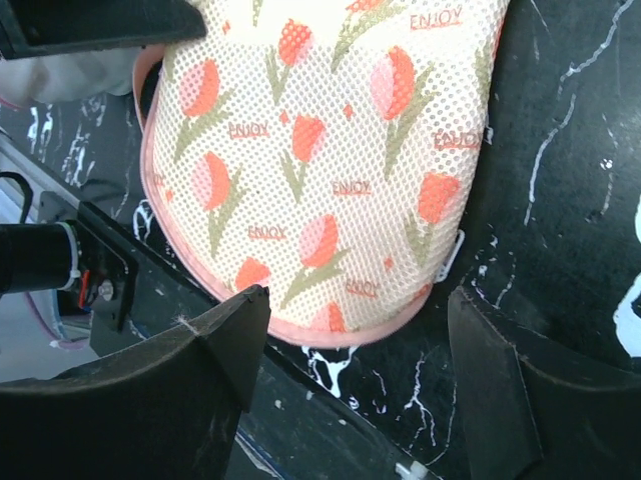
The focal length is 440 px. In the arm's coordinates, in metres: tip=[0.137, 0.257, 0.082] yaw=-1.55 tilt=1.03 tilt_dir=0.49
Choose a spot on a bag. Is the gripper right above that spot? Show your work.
Bag: pixel (313, 125)
Spot straight below the gripper: (421, 285)
Offset right in the picture ≈ -0.052 m
Offset up in the picture ≈ 0.074 m
Picture right, in the arm's axes = (cos(yaw), sin(yaw)) = (cos(-1.55), sin(-1.55)) = (0.021, -1.000)
Picture up, in the arm's axes = (-sin(yaw), cos(yaw)) = (1.000, 0.021)
Move = offset right × picture right + offset up × picture up = -0.052 × (0.021, -1.000) + 0.074 × (1.000, 0.021) = (0.073, 0.054) m
Target = tip + move = (0.137, 0.257) + (0.073, 0.054) = (0.210, 0.311) m
Length of the move = √(0.073² + 0.054²) = 0.091 m
Lined up (within 0.02 m)? 0.091 ≥ 0.02, so no
